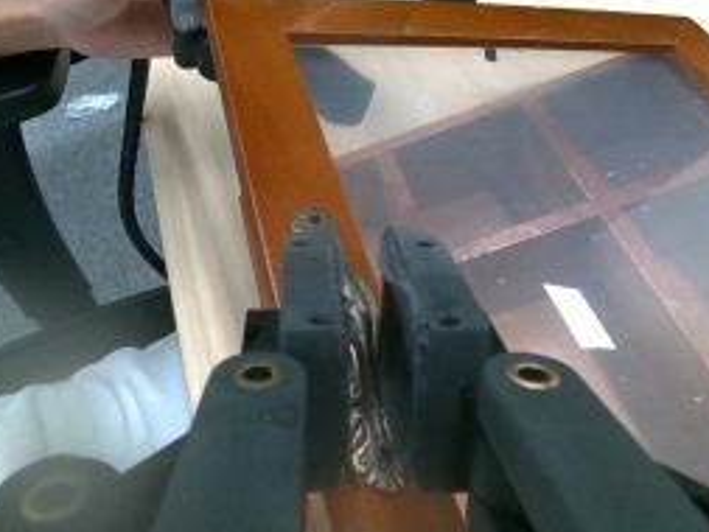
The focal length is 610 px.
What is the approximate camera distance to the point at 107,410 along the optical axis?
35.1 centimetres

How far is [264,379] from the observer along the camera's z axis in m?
0.071

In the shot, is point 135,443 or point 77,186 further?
point 77,186

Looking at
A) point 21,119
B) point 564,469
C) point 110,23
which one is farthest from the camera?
point 21,119

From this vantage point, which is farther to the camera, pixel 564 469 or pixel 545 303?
pixel 545 303

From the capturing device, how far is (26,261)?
1.555ft

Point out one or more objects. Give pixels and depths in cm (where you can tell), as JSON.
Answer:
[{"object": "small metal clasp", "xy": [360, 390]}, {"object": "lid", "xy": [581, 186], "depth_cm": 19.7}]

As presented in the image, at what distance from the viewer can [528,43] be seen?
0.780 feet

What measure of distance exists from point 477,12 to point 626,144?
7.6cm

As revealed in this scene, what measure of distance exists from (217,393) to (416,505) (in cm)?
4.4

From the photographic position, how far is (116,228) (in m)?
1.364

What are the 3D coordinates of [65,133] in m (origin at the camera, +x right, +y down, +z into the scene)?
(-0.797, -0.367, 1.600)

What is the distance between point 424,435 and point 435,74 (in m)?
0.160

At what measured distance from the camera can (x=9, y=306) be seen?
131.3cm

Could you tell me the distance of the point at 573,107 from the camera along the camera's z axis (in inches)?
8.71

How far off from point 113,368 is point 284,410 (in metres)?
0.341

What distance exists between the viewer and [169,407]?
344 mm

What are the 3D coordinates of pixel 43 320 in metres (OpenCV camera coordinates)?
(-0.287, 0.051, 0.539)
